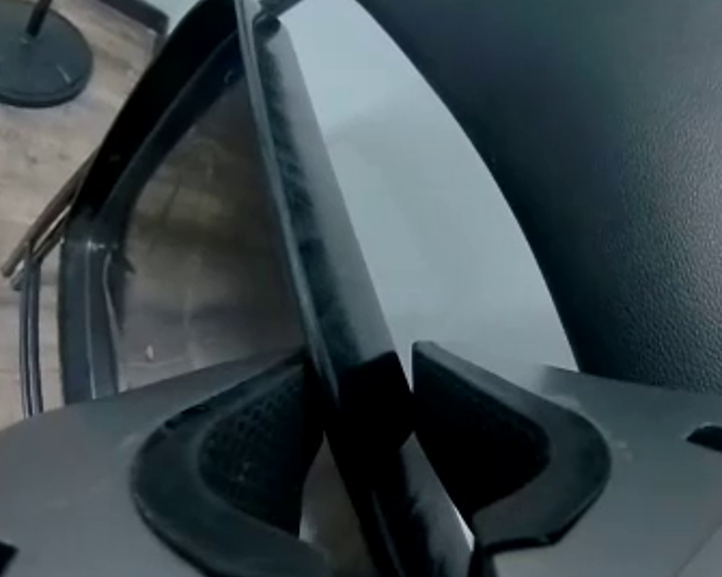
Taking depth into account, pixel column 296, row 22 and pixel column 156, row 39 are 92 centimetres apart.
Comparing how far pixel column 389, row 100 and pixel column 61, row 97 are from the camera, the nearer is pixel column 389, row 100.
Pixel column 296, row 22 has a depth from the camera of 49 centimetres.
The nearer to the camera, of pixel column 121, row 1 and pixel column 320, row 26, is pixel column 320, row 26.
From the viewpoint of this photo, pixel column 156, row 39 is 91 centimetres away.
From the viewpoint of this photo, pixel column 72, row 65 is 60 centimetres away.
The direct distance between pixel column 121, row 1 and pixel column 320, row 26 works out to 104 centimetres.
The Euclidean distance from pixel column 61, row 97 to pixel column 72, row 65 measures 12 centimetres.
